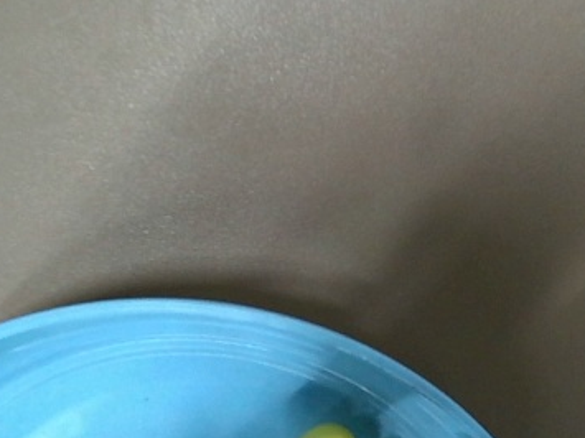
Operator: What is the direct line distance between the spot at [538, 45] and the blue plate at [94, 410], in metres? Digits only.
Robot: 0.144
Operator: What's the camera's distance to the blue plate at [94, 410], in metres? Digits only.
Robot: 0.167
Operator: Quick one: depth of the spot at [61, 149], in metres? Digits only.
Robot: 0.162
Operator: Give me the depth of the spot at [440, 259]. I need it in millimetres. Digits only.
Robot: 161
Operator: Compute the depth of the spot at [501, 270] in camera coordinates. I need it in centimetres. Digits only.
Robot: 16.0
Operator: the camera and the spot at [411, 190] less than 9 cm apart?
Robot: No.
